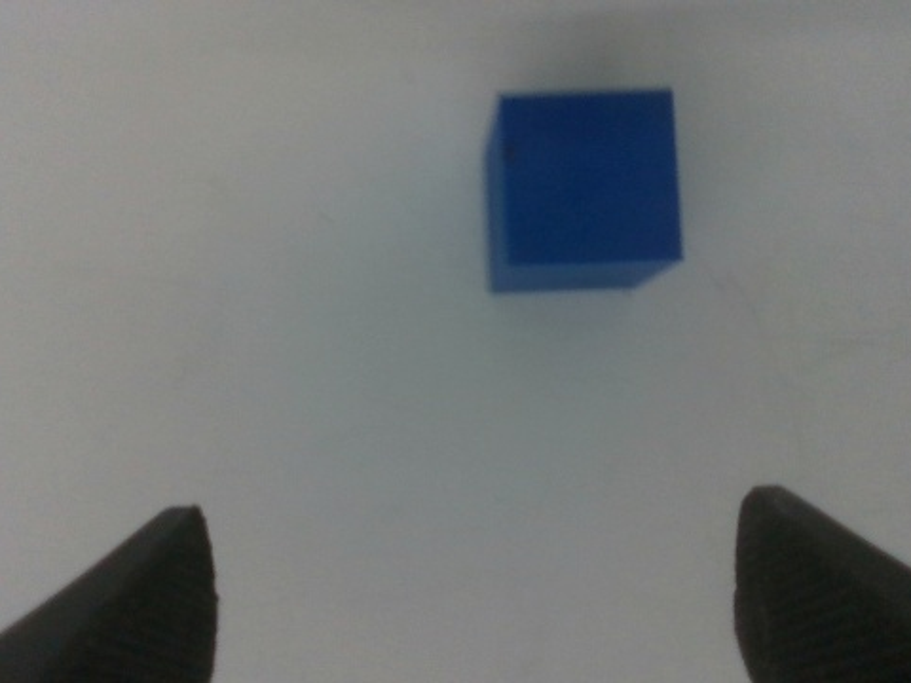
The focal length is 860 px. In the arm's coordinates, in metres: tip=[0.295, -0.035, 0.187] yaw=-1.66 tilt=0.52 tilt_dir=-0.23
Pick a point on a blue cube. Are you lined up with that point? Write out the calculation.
Blue cube: at (581, 148)
Going straight down, the gripper lands at: (432, 511)
Error right in the image ≈ 0.043 m
Error up in the image ≈ 0.102 m
Image right, in the arm's axes = (cos(yaw), sin(yaw)) = (cos(-1.66), sin(-1.66)) = (-0.089, -0.996)
Image up, in the arm's axes = (-sin(yaw), cos(yaw)) = (0.996, -0.089)
Move = error right × image right + error up × image up = 0.043 × (-0.089, -0.996) + 0.102 × (0.996, -0.089) = (0.098, -0.052) m
Target = tip + move = (0.295, -0.035) + (0.098, -0.052) = (0.393, -0.087) m
Distance to move = √(0.098² + (-0.052)²) = 0.111 m
Lined up (within 0.02 m)? 0.111 ≥ 0.02, so no
